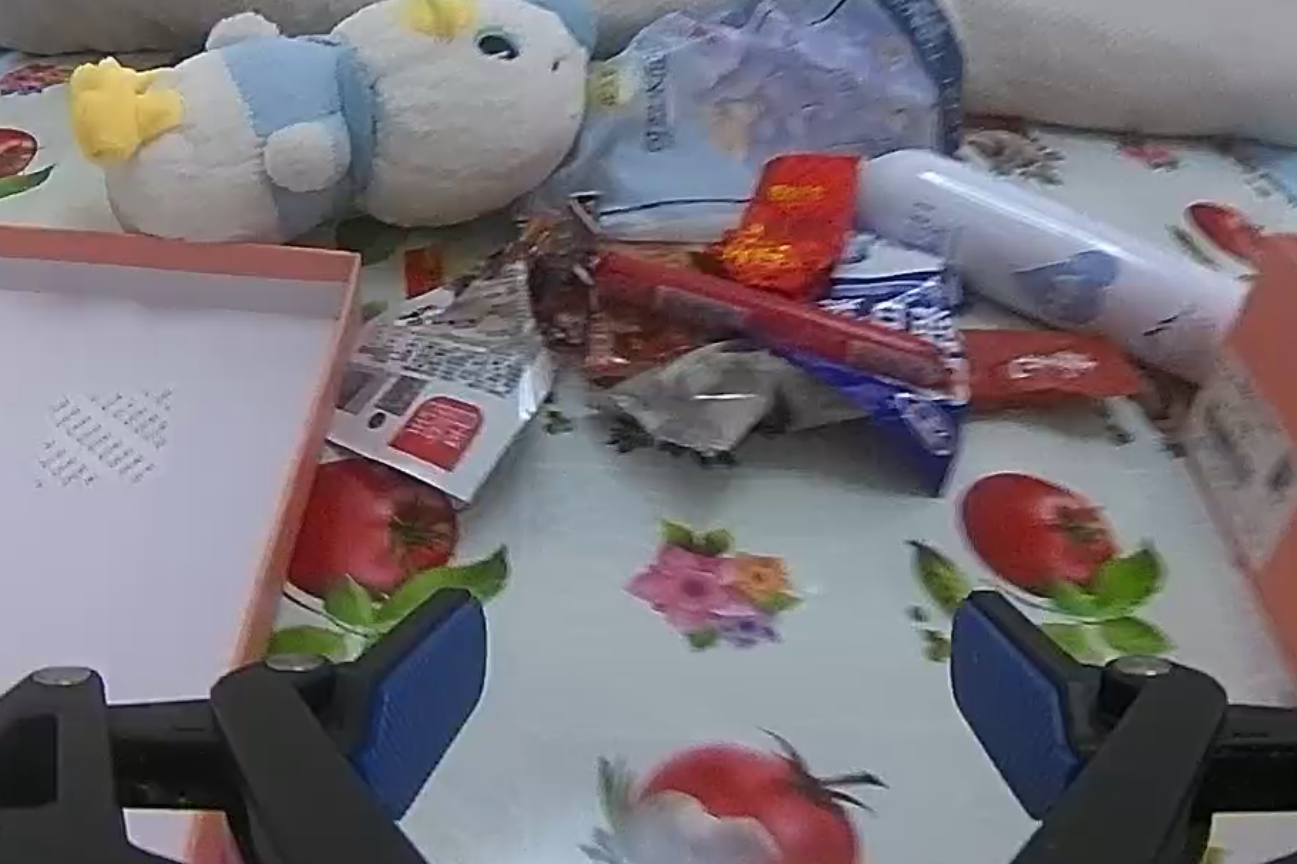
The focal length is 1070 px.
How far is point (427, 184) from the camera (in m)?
0.453
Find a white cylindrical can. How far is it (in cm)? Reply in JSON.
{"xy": [1051, 262], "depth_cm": 50.6}
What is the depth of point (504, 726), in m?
0.301
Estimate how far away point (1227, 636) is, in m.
0.378
